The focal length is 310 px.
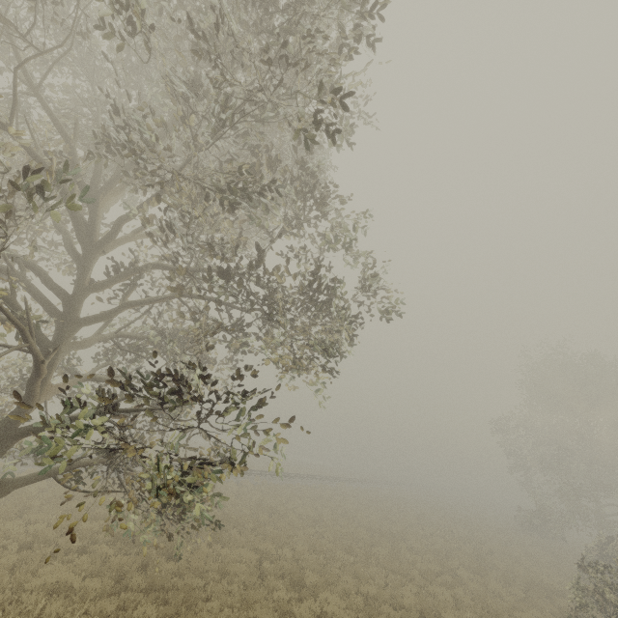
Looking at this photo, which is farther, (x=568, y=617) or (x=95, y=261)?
(x=568, y=617)

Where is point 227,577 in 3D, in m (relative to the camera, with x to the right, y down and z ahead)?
(-2.69, 8.87, 10.19)

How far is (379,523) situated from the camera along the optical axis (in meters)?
22.3

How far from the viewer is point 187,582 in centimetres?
912

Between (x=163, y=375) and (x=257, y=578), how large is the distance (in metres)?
9.53

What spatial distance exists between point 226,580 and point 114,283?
10098mm

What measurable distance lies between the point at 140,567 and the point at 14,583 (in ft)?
11.4

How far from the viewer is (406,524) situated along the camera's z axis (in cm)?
2377

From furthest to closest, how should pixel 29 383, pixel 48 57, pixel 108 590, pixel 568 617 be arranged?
pixel 568 617 > pixel 48 57 > pixel 108 590 > pixel 29 383

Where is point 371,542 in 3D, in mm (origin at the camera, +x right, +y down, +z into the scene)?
(3540, 13254, 17562)

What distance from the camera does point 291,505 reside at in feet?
70.3

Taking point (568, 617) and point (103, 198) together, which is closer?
point (103, 198)

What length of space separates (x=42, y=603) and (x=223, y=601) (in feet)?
14.6

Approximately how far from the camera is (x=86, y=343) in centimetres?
838

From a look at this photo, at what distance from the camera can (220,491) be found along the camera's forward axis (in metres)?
21.9

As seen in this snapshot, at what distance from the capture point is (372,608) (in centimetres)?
984

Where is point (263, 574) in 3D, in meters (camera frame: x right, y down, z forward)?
(-1.70, 9.85, 11.48)

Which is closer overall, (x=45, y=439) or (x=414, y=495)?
(x=45, y=439)

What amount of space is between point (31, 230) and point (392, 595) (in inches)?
747

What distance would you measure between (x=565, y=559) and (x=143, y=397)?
34.2 meters

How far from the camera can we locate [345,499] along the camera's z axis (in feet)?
94.3

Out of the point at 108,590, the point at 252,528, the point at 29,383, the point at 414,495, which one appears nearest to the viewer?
the point at 29,383

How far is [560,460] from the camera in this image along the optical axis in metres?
28.9
